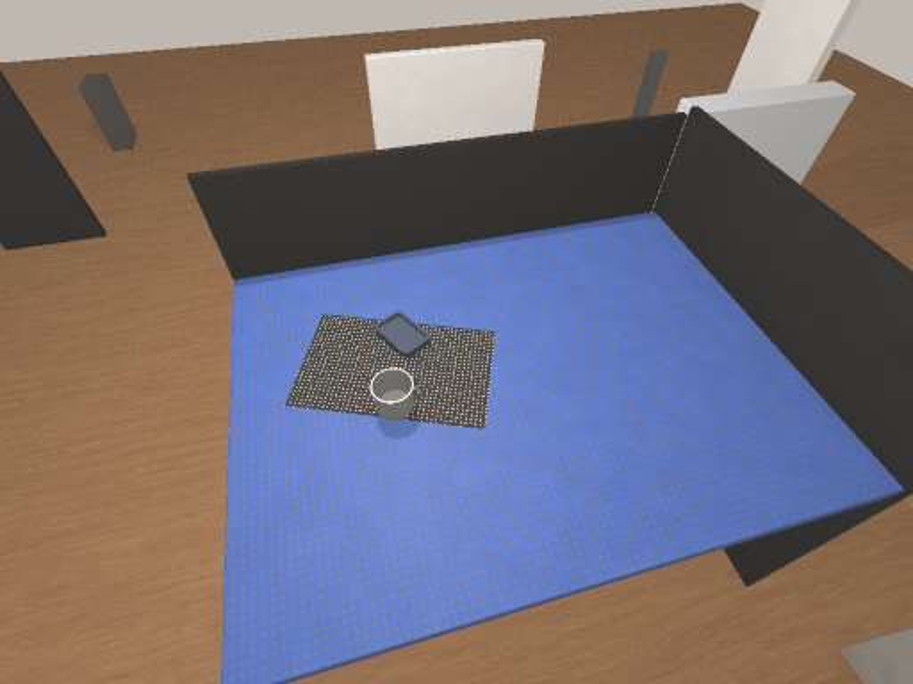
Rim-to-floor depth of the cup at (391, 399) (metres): 0.073 m
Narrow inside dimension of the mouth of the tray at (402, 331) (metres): 0.069 m
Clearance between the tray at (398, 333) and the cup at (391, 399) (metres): 0.092 m
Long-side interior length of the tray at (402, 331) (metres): 0.112 m
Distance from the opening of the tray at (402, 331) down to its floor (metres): 0.010 m
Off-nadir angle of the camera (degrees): 40 deg
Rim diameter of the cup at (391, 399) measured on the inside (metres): 0.084 m
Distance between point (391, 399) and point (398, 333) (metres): 0.192 m
